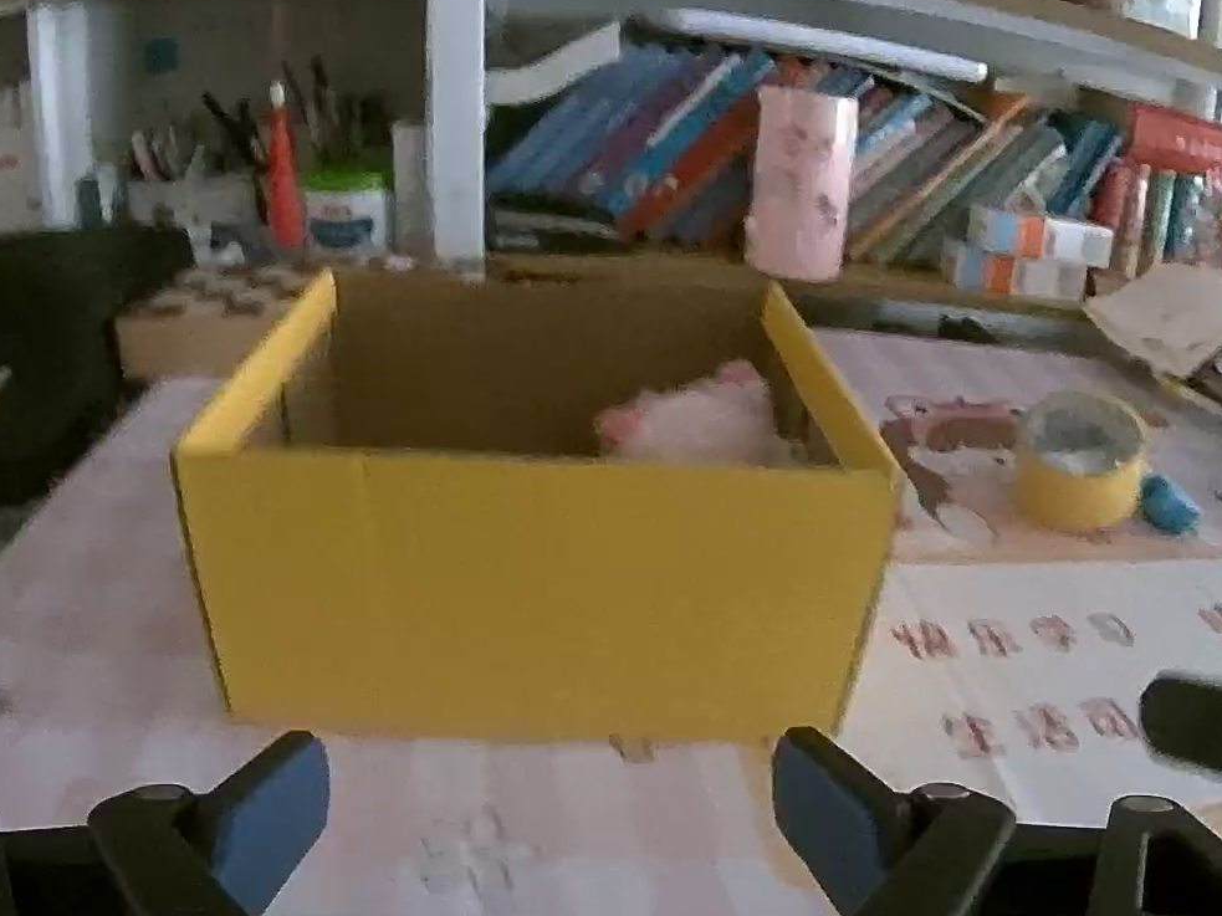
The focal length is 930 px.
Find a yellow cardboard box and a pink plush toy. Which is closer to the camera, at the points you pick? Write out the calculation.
Yellow cardboard box: at (538, 584), depth ~ 29.6 cm
Pink plush toy: at (694, 416), depth ~ 40.5 cm
Comparison: 29.6 < 40.5
Closer: yellow cardboard box
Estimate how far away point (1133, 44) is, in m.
0.625
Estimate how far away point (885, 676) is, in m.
0.370
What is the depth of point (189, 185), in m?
0.822
